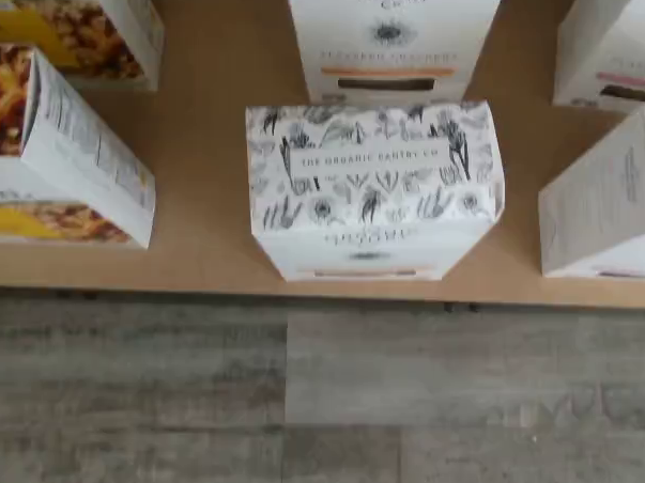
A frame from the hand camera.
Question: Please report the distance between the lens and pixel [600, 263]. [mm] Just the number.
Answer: 404

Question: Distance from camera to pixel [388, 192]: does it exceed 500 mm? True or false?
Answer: False

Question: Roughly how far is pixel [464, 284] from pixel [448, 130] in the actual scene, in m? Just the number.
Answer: 0.201

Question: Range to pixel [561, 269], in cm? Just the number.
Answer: 44.6

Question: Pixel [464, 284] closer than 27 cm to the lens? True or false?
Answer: False

